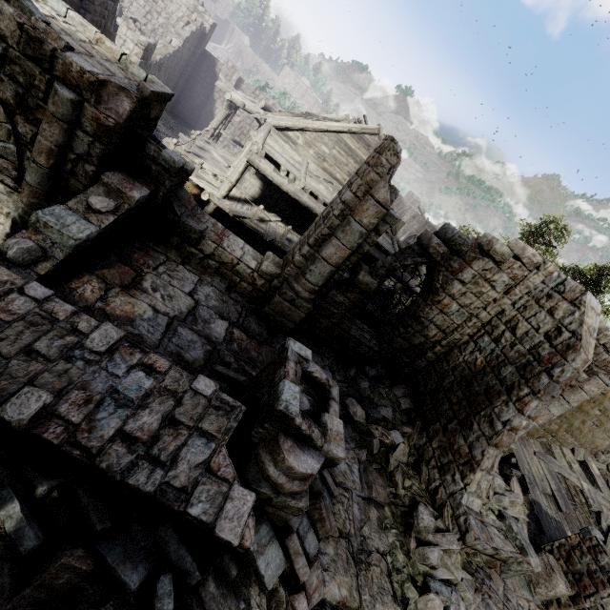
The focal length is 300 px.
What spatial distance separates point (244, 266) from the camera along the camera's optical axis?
27.7 ft

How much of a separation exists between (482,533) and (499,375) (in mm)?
3557

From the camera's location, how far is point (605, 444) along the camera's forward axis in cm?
1251

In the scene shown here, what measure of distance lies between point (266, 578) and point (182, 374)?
2.70 meters

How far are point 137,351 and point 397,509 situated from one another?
646 centimetres

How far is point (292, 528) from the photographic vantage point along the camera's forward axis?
4.28 m

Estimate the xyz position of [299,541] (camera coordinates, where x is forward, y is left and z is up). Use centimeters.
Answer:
(449, 8, -349)

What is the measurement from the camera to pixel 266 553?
3.83m

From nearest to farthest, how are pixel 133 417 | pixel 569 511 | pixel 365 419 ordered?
pixel 133 417
pixel 365 419
pixel 569 511

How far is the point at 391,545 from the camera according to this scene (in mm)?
6098

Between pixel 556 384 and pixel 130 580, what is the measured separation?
8.44 meters

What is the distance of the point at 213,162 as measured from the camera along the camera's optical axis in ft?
50.1

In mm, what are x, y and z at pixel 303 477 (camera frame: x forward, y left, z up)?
(3900, 18, -2200)

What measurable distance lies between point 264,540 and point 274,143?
44.6 feet

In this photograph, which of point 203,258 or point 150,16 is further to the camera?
point 150,16

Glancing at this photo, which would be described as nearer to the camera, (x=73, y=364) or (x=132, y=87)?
(x=73, y=364)

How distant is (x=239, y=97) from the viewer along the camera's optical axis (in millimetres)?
16781

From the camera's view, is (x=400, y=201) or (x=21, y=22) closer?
(x=21, y=22)

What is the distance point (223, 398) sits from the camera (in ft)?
12.8

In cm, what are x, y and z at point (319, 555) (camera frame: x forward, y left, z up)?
(500, -24, -410)

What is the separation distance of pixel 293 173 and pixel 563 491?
15.6 meters

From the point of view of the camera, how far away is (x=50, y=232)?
514cm

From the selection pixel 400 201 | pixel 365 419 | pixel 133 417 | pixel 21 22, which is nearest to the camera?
pixel 133 417
